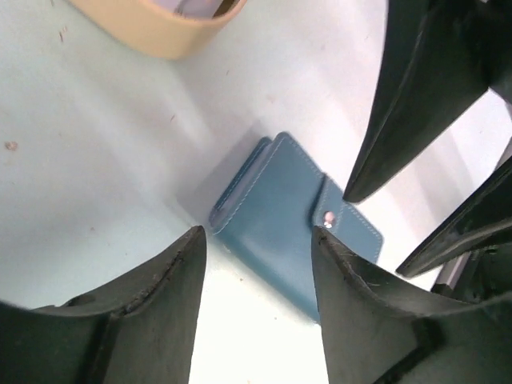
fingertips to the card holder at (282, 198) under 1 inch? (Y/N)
N
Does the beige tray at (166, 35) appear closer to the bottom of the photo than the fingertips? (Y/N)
N
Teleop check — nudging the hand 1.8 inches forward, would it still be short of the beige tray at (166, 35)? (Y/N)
Y
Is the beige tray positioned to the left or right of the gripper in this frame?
Left
